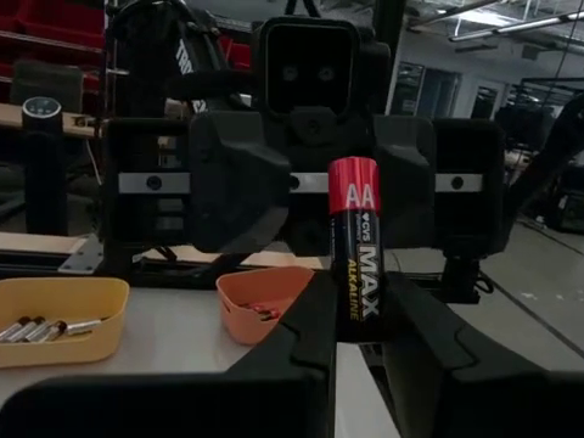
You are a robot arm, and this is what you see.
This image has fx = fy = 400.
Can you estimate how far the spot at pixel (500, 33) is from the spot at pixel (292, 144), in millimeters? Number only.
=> 5952
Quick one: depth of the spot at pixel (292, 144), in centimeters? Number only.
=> 19.3
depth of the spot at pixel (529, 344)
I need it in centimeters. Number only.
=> 216.8
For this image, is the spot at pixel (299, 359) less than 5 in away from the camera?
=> Yep
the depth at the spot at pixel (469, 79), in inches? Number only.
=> 199.3
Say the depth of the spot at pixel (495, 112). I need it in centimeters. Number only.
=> 507.5
